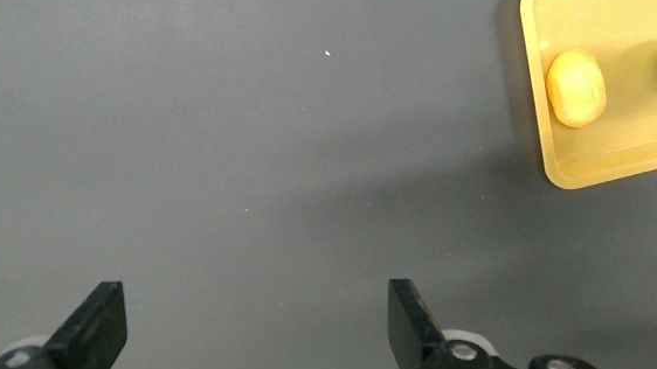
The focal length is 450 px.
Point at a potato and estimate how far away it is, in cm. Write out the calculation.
Pixel: (578, 88)
Opposite edges: (567, 52), (585, 125)
Apparent span = √((585 − 567)² + (125 − 52)²) = 75 px
Real span ≈ 9.0 cm
Depth = focal length × real span ÷ apparent span = 450 × 9.0 ÷ 75 = 54.0 cm
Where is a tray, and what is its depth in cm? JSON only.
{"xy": [600, 164], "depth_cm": 56.6}
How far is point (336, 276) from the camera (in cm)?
61.6
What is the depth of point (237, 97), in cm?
56.4
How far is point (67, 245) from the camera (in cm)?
61.0
